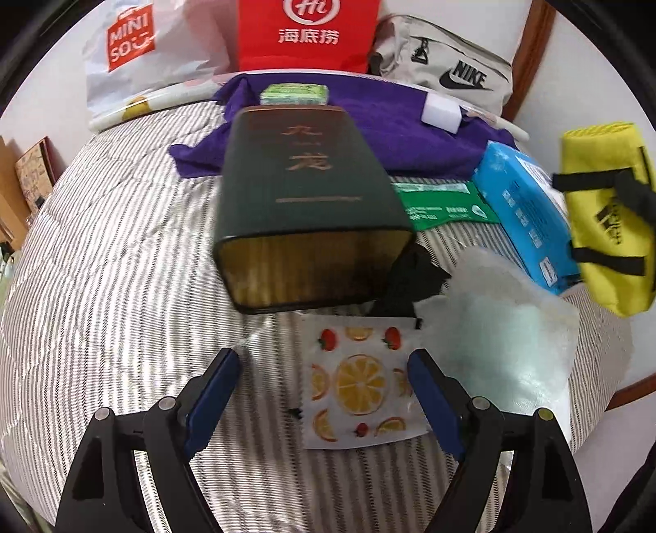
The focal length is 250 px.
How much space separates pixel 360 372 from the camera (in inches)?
4.44

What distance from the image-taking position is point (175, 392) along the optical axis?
0.341 ft

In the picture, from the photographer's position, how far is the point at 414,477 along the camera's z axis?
3.79 inches

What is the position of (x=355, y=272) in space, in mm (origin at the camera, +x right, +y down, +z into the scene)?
(14, -6, 111)

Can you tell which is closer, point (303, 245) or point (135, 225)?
point (303, 245)

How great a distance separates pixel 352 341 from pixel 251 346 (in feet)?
0.17

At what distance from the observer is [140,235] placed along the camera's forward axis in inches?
5.75

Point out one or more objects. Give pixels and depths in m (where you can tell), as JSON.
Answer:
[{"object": "clear padded bag", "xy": [512, 328]}, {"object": "green packet", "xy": [438, 205], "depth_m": 0.191}, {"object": "blue tissue pack", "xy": [521, 205], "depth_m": 0.166}, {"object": "black cloth", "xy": [410, 274], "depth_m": 0.153}, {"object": "flat fruit-print pouch", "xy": [357, 389], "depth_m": 0.110}, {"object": "dark green tin", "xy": [304, 197], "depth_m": 0.087}]

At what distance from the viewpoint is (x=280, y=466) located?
9.5 centimetres

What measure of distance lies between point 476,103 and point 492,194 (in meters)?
0.34

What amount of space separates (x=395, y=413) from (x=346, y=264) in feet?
0.25

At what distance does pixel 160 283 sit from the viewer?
0.430ft

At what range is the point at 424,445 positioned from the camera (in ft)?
0.35

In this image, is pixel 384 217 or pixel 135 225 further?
pixel 135 225

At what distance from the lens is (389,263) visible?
4.33 inches

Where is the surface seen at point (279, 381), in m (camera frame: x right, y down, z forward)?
(-0.022, 0.047, 0.115)

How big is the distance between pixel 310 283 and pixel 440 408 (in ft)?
0.25
